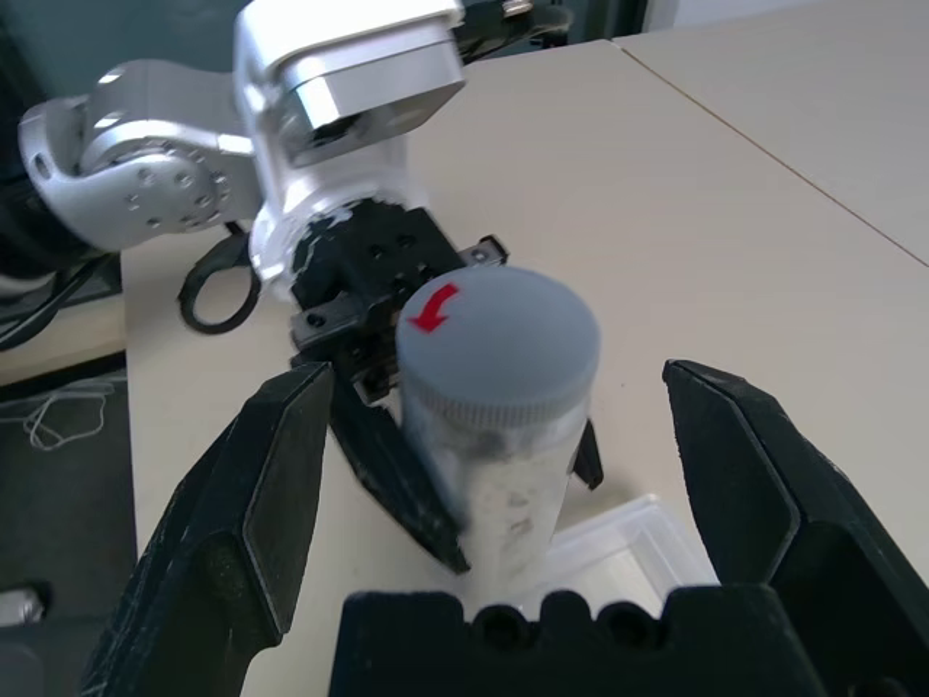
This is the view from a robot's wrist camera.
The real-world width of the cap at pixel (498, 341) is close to 0.05 metres.
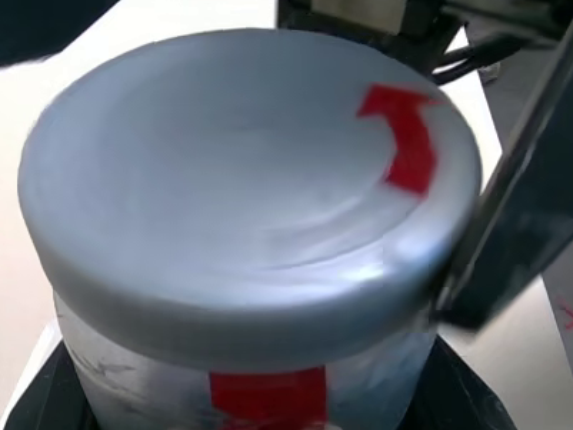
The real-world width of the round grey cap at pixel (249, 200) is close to 0.06 metres.
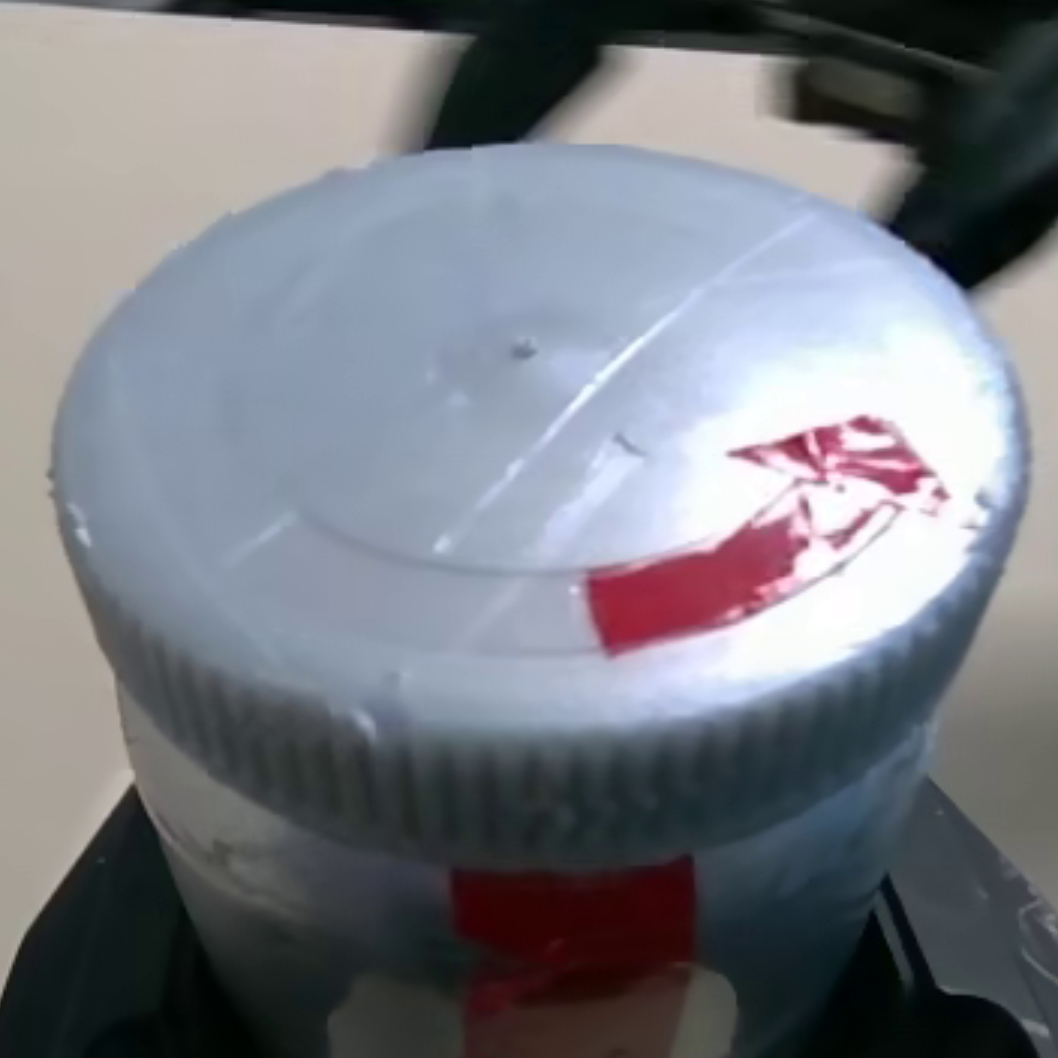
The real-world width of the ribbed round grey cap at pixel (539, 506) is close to 0.05 metres.
